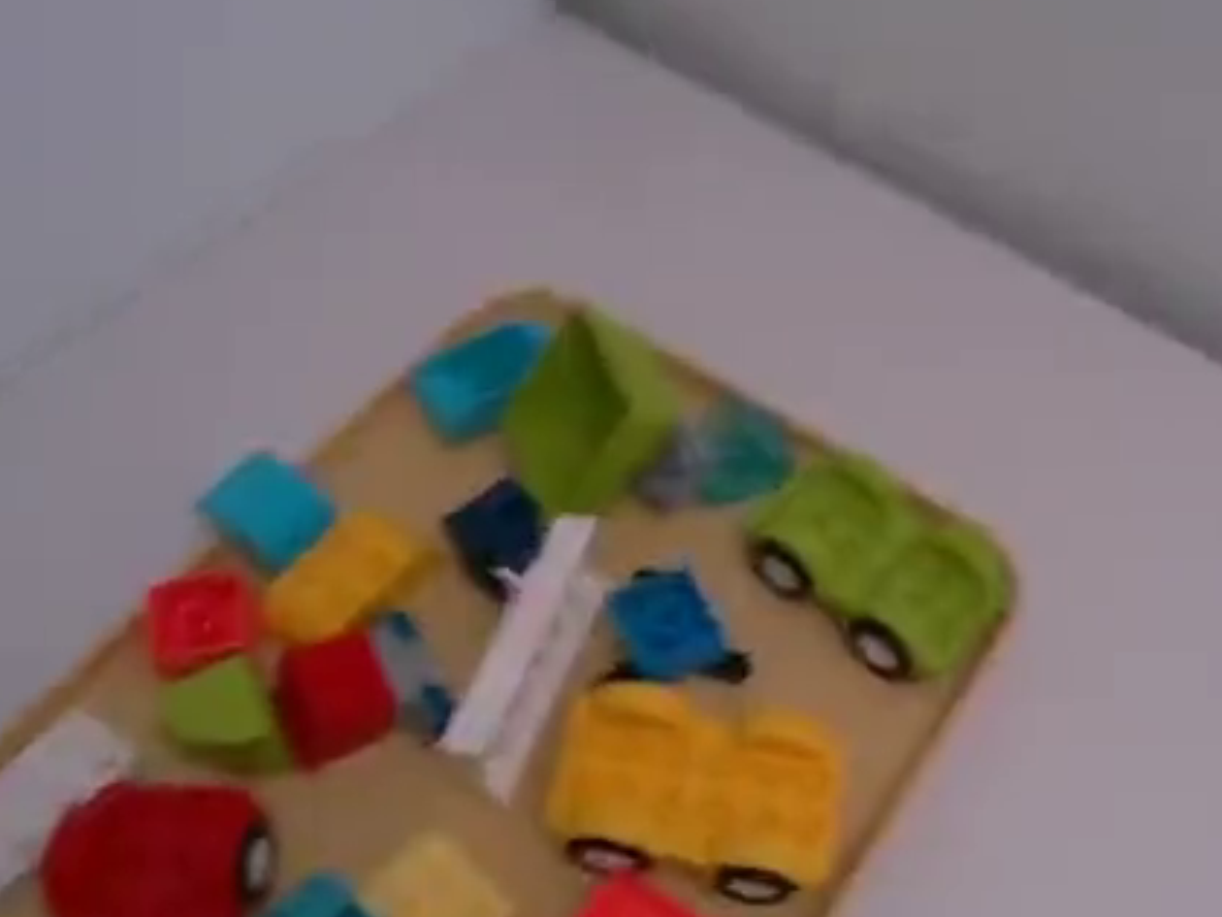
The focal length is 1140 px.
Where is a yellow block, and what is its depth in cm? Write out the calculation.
Position in the image: (347, 574)
Opposite edges: (281, 637), (404, 526)
Span in pixels = √((404 - 281)² + (637 - 526)²) = 166 px
Physical span ≈ 5.9 cm
Distance = focal length × physical span / span in pixels = 1140 × 5.9 / 166 = 40.5 cm
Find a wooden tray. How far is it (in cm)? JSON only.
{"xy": [408, 802], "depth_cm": 39.0}
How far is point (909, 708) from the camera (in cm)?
42.7
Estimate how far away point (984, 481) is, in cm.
49.2
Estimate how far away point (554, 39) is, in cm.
62.5
